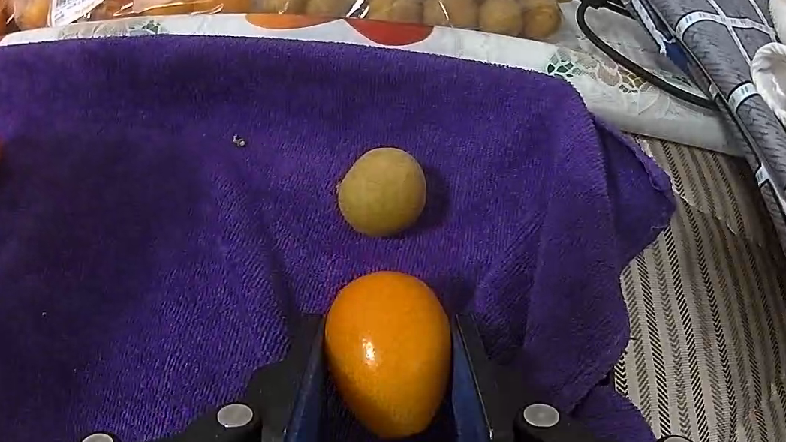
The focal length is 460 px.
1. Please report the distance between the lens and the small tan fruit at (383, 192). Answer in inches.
around 5.3 in
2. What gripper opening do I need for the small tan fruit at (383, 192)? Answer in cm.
around 2.7 cm
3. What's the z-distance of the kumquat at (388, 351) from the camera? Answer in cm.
around 9.9 cm
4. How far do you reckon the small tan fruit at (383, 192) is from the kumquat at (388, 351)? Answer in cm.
around 5.0 cm
